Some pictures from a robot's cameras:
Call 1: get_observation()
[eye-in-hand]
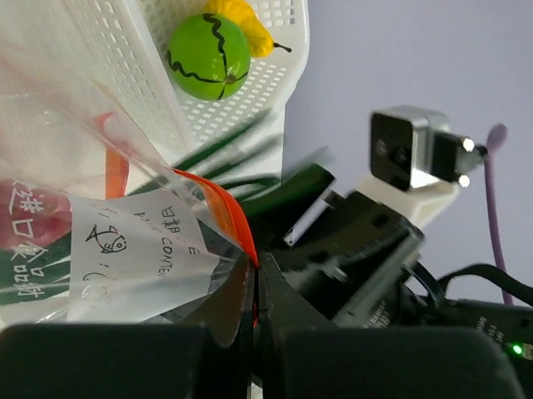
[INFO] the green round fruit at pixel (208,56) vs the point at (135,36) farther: The green round fruit at pixel (208,56).
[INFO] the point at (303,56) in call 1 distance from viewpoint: 457 mm.
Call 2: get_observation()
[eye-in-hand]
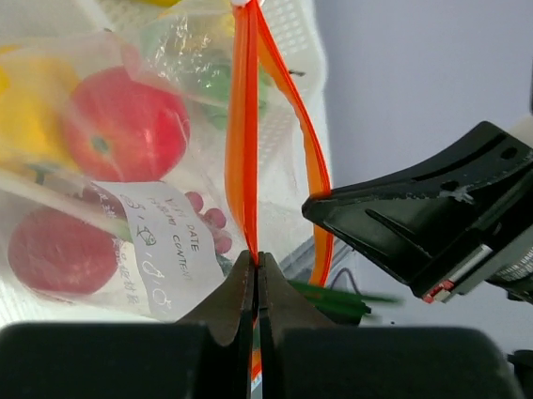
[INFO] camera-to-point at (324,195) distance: 218 mm.
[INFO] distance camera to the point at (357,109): 767 mm.
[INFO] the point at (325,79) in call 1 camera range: 726 mm.
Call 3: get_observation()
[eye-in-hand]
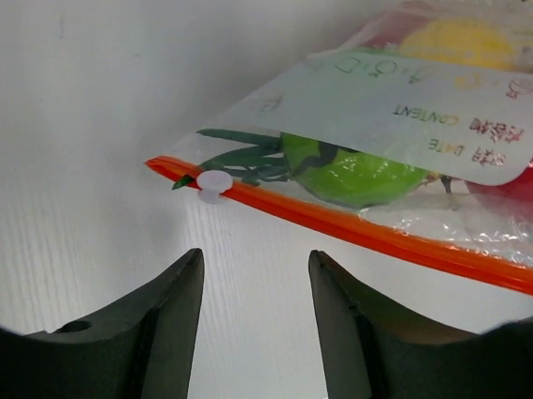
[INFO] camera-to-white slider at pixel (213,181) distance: 169 mm.
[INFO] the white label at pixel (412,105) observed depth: 163 mm.
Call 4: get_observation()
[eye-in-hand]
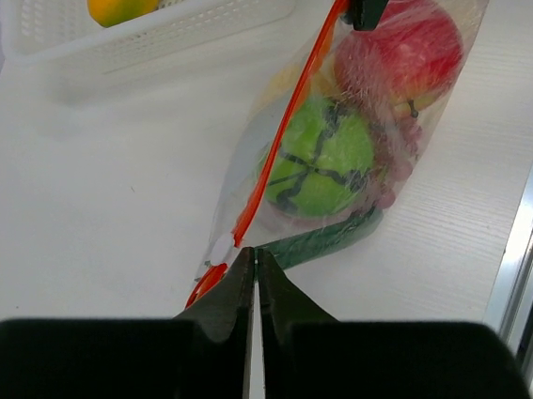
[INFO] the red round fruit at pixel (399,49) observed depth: 202 mm.
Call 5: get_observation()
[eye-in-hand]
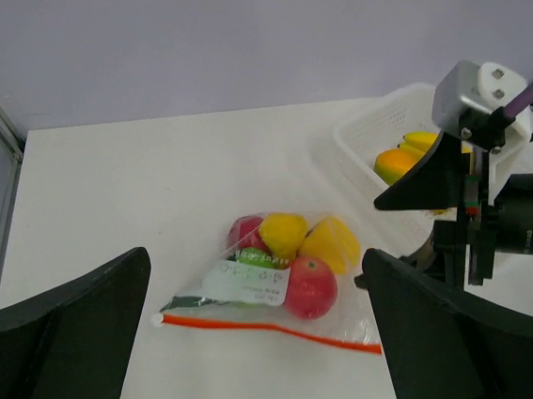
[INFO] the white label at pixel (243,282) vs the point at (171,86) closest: The white label at pixel (243,282).
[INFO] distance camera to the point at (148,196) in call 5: 664 mm.
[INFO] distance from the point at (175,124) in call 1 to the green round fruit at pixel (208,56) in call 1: 104 mm.
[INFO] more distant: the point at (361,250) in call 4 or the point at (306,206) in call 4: The point at (361,250) in call 4.
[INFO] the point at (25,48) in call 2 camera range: 279 mm.
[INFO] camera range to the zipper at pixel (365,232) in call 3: 153 mm.
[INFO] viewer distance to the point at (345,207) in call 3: 161 mm.
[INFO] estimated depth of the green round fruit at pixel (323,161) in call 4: 210 mm.
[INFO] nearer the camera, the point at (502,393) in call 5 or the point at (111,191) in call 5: The point at (502,393) in call 5.
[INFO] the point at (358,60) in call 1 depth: 690 mm.
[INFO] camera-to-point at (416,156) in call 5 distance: 674 mm.
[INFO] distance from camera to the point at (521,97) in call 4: 324 mm.
